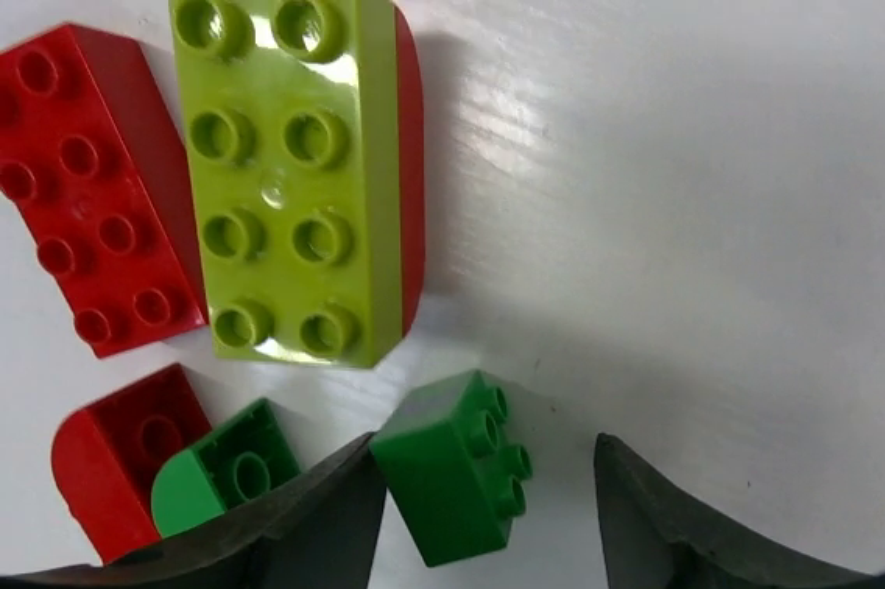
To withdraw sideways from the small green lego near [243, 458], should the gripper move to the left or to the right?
right
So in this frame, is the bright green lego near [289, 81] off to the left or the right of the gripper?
left
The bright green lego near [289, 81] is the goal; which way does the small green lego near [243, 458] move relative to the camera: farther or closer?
closer
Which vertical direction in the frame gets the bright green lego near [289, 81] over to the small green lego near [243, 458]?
down
